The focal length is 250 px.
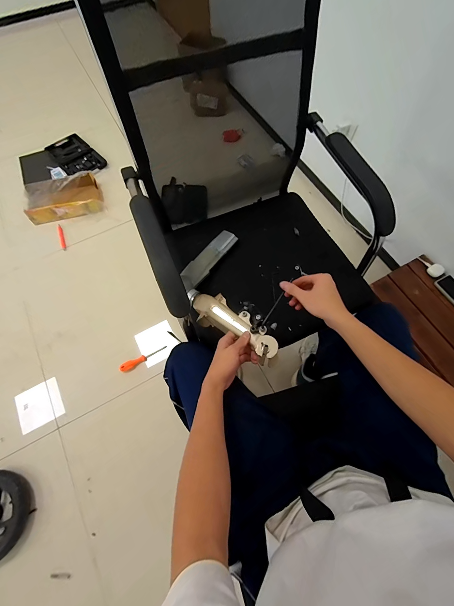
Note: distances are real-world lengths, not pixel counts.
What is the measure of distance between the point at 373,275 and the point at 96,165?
166.2 cm

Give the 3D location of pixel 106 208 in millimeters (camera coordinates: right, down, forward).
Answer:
(-656, -512, 1382)

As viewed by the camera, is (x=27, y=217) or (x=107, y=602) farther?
(x=27, y=217)

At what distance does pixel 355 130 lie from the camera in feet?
3.551

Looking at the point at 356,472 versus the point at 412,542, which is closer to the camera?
the point at 412,542

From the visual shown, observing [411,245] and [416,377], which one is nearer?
[416,377]

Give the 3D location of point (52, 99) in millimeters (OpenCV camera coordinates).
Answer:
(-1138, -1323, 1654)

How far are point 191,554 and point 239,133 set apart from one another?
1859mm

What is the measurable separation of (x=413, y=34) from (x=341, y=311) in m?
0.760

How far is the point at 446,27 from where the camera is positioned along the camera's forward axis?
547 mm

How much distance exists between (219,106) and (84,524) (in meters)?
2.166

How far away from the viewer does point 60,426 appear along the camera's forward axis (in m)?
0.998

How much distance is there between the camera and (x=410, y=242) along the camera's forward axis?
3.531ft

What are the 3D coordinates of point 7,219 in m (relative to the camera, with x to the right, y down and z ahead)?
(-1.182, -0.447, 1.367)

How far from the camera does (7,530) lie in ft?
2.736

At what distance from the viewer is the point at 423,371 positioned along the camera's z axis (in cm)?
37.9

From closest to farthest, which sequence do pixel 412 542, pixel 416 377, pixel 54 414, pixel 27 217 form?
1. pixel 412 542
2. pixel 416 377
3. pixel 54 414
4. pixel 27 217

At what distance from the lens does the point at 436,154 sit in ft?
2.458

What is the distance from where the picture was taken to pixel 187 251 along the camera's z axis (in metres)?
0.824

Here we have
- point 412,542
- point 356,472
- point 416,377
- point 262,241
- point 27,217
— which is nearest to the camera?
point 412,542

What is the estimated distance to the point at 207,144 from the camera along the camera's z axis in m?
1.507

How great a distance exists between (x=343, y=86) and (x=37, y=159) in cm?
166.0

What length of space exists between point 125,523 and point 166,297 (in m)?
0.875
